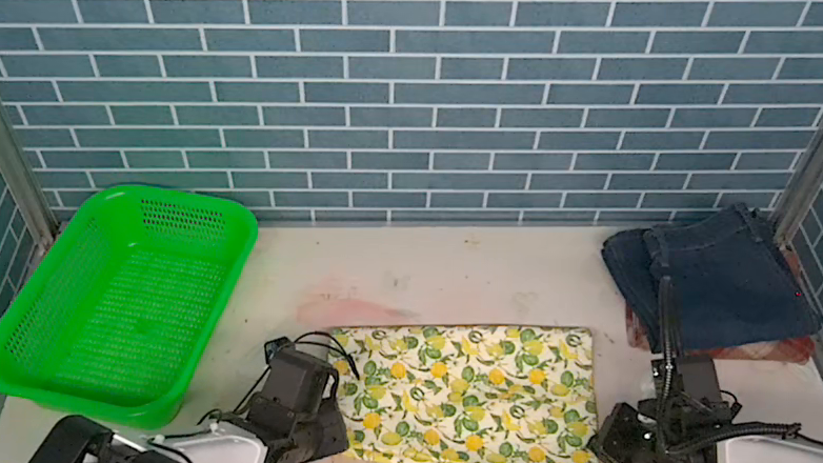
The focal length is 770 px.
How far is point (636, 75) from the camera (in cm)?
106.9
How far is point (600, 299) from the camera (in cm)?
115.4
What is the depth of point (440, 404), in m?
1.013
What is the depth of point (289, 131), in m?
1.139
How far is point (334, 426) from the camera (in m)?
0.894
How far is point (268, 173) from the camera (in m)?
1.204
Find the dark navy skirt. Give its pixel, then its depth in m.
(727, 278), 1.094 m
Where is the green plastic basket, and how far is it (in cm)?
(120, 315), 112.6 cm
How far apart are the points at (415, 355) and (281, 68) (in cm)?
43.2
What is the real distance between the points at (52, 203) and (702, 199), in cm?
104.8
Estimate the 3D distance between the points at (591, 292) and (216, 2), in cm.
66.5
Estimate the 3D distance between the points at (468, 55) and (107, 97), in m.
0.510
